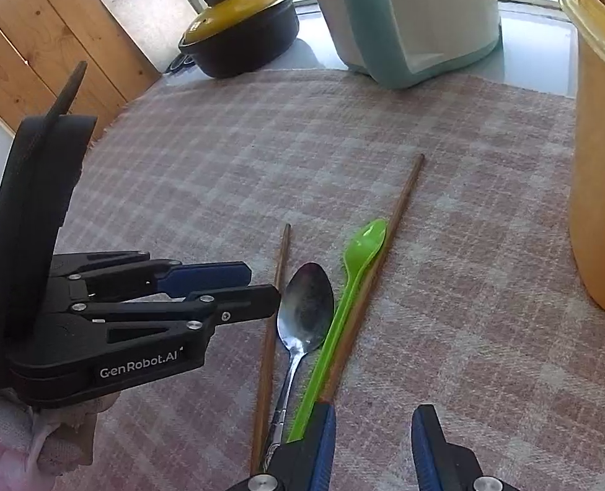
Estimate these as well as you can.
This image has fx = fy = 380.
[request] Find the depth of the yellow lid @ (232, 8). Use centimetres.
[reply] 41.5 cm
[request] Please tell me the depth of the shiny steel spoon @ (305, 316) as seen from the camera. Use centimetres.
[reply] 21.3 cm
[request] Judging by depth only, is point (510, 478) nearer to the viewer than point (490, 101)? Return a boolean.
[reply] True
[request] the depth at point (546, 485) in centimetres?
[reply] 11.5 cm
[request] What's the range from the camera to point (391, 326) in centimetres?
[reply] 19.3 cm
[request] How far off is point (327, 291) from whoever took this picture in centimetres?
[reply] 21.6 cm
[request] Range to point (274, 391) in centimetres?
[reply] 20.0 cm
